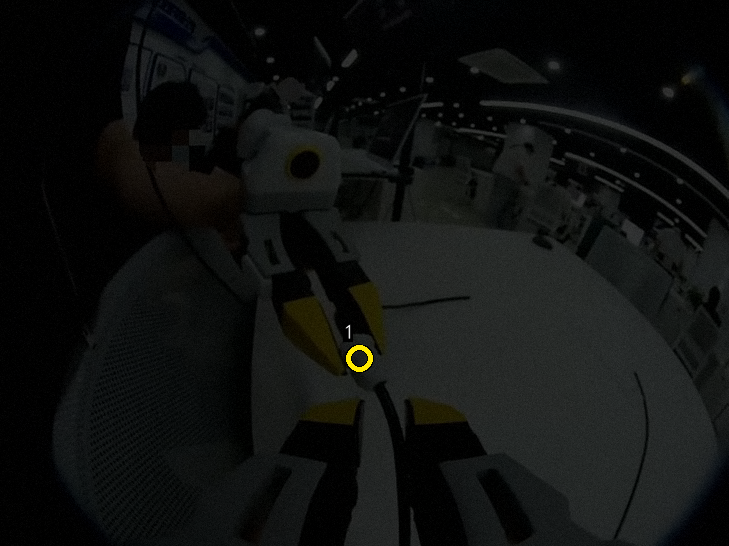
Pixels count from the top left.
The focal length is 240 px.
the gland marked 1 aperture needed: 20 millimetres
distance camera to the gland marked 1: 125 millimetres
